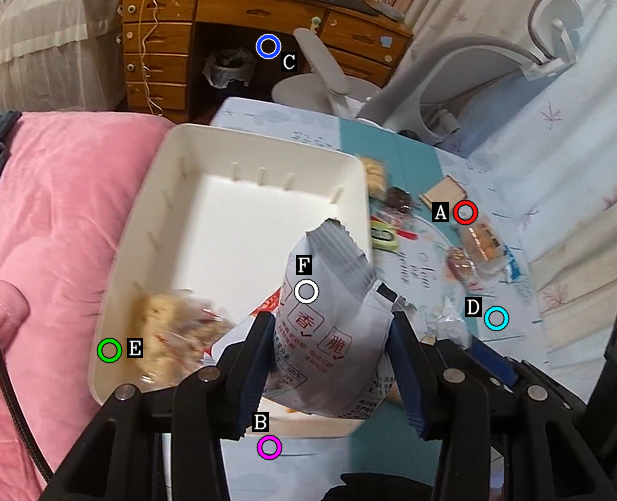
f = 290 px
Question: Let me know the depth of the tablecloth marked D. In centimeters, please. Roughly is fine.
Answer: 42 cm

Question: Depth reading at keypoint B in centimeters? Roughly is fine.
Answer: 26 cm

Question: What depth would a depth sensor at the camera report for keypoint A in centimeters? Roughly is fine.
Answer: 51 cm

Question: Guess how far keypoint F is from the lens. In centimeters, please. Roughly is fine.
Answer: 9 cm

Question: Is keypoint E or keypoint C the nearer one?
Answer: keypoint E

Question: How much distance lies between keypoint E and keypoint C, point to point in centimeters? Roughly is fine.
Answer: 159 cm

